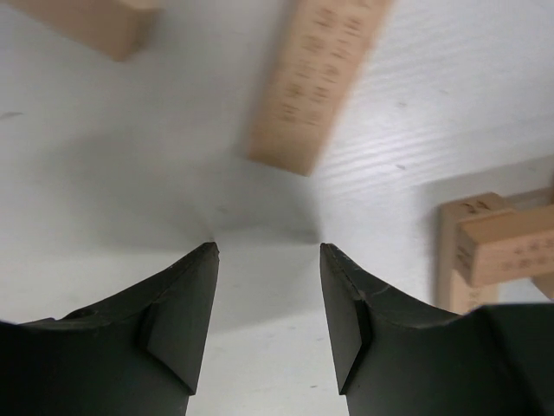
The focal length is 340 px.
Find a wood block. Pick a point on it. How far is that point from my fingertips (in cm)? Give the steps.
Where the fingertips would meet: pixel (266, 249), depth ≈ 14.9 cm
Wood block: pixel (331, 35), depth ≈ 9.8 cm
Forward = object depth - fingertip depth = 9.8 - 14.9 = -5.1 cm
Right of the fingertips ≈ 2.1 cm
Down from the fingertips ≈ -6.8 cm
Total distance = √(forward² + right² + down²) = √((-5.1)² + 2.1² + (-6.8)²) = 8.8 cm
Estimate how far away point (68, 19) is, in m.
0.082
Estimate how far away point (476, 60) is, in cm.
11.8
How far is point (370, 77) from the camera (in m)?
0.118
